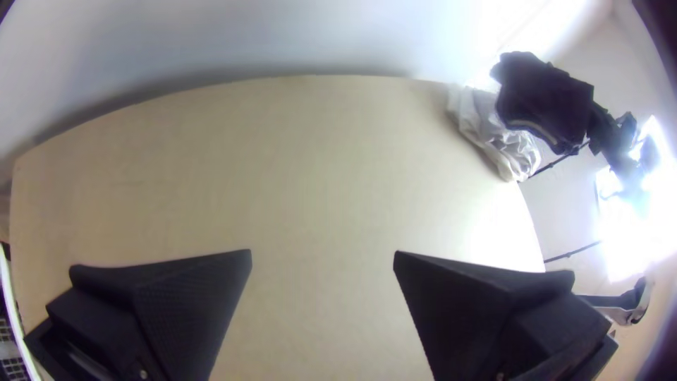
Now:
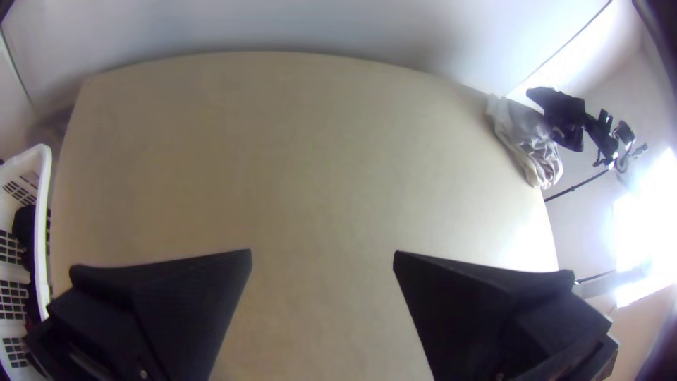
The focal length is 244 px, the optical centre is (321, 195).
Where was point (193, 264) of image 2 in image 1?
on the gripper
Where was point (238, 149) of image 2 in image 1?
[150, 233]
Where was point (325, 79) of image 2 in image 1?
[241, 116]
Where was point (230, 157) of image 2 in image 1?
[145, 244]
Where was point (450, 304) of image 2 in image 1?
on the gripper
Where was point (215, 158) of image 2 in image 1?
[131, 247]
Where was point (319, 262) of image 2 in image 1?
[256, 343]
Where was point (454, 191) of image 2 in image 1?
[412, 222]
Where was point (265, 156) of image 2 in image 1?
[179, 236]
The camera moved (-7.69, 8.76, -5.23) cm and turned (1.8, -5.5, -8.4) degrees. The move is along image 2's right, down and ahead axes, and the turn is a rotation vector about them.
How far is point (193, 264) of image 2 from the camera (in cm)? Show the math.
Same point in image 1: it moves with the camera, so can't triangulate
Depth: about 6.7 cm
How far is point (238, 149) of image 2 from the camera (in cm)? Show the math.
Same point in image 1: (150, 233)
Lens distortion: too large to triangulate
Depth: about 31.3 cm
